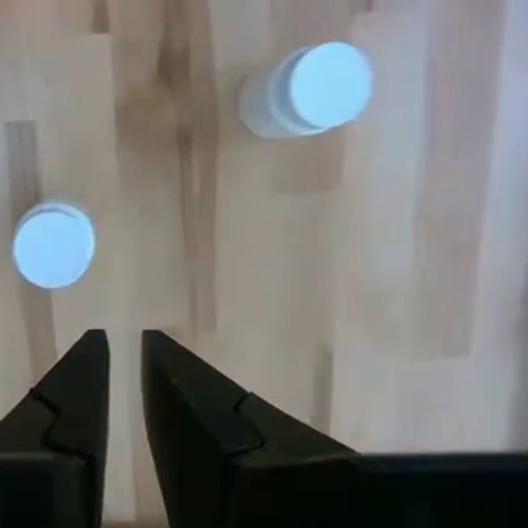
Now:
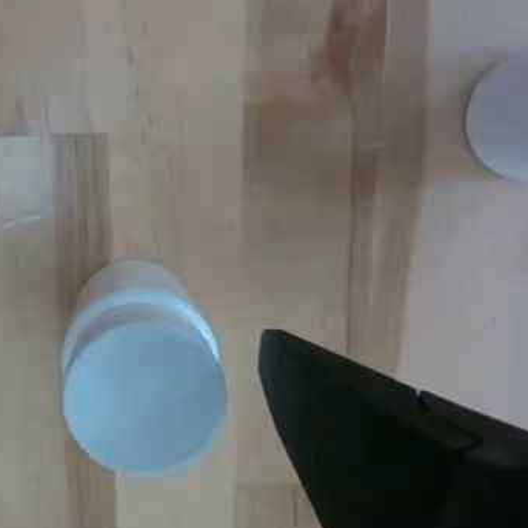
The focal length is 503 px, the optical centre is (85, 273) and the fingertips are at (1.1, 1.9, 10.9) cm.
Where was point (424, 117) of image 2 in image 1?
[215, 105]
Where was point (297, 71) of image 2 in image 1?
[143, 82]
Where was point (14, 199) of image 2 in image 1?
out of view
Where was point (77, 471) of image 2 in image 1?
[26, 299]
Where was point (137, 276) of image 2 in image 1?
[57, 200]
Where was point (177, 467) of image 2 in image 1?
[73, 278]
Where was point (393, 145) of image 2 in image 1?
[200, 122]
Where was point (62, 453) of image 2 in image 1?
[17, 292]
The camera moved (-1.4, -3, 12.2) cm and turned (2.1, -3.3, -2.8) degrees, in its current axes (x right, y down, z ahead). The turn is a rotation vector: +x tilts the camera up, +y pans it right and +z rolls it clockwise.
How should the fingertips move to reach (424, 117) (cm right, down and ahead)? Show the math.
In image 1: (215, 105)
Lens distortion: small
Without the rotation = (215, 105) rotated by (-2.1, 3.3, 2.8) degrees = (252, 130)
Shift in x = 252 - 424 = -172 px
Pixels from centre = 252 - 85 = 167 px
Depth = (focal length * move right - pixels from centre * move ahead) / shift = (503 * (-1.4) - 167 * 12.2) / (-172) = (-704.2 - 2037.4) / (-172) = -2741.6 / (-172) = 15.9 cm
Right of the camera: about 10.9 cm
Down from the camera: about -5.0 cm
From the fingertips = (right, down, depth) - fingertips = (10.9, -5.0, 15.9) - (1.1, 1.9, 10.9) = (9.8, -6.9, 5.0) cm
Between the fingers? no
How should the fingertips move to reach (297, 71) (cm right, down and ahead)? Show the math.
In image 1: (143, 82)
Lens distortion: small
Without the rotation = (143, 82) rotated by (-2.1, 3.3, 2.8) degrees = (180, 105)
Shift in x = 180 - 297 = -117 px
Pixels from centre = 180 - 85 = 95 px
Depth = (focal length * move right - pixels from centre * move ahead) / shift = (503 * (-1.4) - 95 * 12.2) / (-117) = (-704.2 - 1159) / (-117) = -1863.2 / (-117) = 15.9 cm
Right of the camera = (x - centre x) * depth / focal length = (297 - 85) * 15.9 / 503 = 6.7 cm
Down from the camera = (y - centre y) * depth / focal length = (71 - 273) * 15.9 / 503 = -6.4 cm
From the fingertips = (right, down, depth) - fingertips = (6.7, -6.4, 15.9) - (1.1, 1.9, 10.9) = (5.6, -8.3, 5.0) cm
Between the fingers? no
